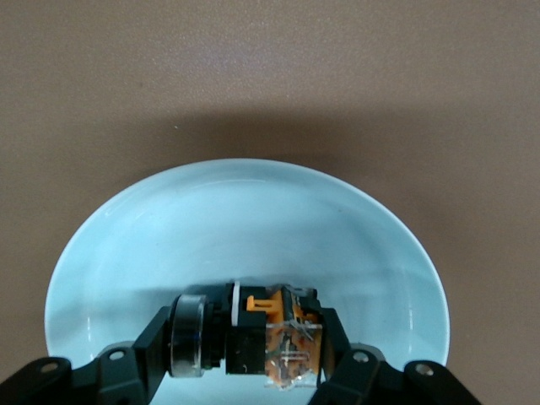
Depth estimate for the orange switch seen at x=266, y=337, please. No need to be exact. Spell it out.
Fourteen centimetres

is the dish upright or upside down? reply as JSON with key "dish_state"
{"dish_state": "upright"}

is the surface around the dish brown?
Yes, the surface around it is brown.

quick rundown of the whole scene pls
A pale, glossy dish sits on a plain tabletop and casts a soft shadow behind it. In front, two black gripper fingers are on either side of a small part with a dark round end and a clear housing showing orange pieces inside.

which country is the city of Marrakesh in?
Marrakesh is in Morocco.

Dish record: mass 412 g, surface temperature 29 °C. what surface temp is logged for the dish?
The dish's logged surface temperature is 29 °C.

